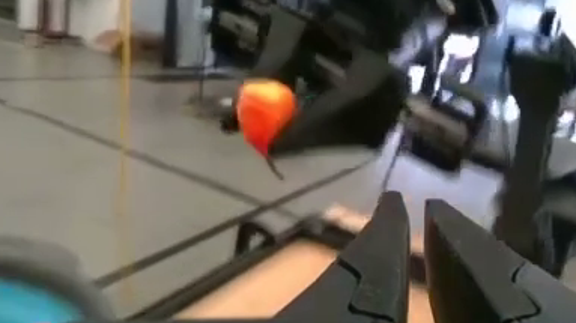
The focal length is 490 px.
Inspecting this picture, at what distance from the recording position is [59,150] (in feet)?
11.708

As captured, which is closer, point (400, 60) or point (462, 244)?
point (462, 244)

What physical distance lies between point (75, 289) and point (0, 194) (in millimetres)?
2889

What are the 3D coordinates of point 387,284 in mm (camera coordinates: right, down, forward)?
(14, 17, 67)

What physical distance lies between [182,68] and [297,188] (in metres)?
3.045

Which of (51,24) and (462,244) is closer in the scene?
(462,244)

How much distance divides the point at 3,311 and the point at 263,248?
50.5 cm

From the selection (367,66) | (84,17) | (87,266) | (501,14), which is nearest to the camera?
(367,66)

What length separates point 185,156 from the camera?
3.865 metres

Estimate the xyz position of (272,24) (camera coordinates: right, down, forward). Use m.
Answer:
(-0.008, -0.077, 0.276)

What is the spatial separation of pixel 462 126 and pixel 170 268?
88.96 inches

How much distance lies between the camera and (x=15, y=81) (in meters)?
5.011

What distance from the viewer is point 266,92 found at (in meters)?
0.228

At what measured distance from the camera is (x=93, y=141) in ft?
12.561

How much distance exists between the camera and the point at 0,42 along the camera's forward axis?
6.105 metres

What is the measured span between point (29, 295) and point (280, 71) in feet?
0.671

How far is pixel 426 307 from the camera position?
72.3cm

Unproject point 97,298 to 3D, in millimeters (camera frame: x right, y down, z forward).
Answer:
(-105, 76, 298)

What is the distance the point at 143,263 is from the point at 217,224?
556 mm

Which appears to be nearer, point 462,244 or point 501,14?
point 462,244

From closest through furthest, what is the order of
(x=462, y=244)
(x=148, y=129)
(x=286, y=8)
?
(x=462, y=244) < (x=286, y=8) < (x=148, y=129)

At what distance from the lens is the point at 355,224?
3.086 feet

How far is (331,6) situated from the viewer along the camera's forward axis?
28.8 centimetres
